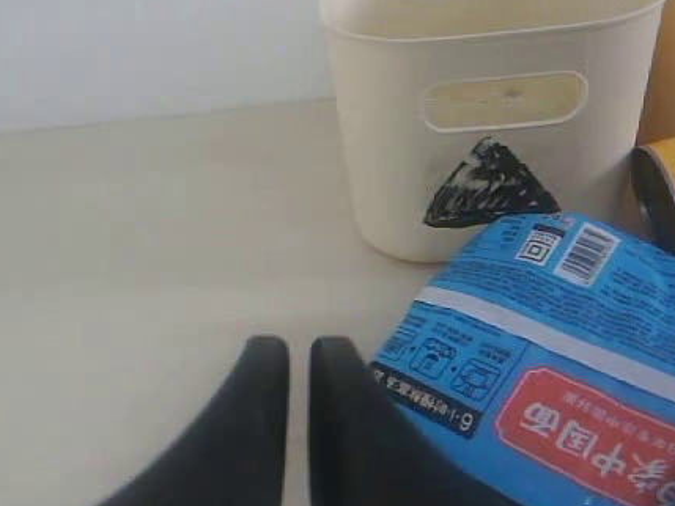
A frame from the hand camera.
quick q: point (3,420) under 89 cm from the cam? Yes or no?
yes
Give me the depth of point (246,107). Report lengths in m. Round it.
approximately 0.68 m
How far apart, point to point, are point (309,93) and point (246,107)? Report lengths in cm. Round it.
approximately 6 cm
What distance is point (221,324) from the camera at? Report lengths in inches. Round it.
approximately 17 in
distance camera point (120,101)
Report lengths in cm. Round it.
approximately 68 cm
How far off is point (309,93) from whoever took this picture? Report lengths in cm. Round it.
approximately 68 cm
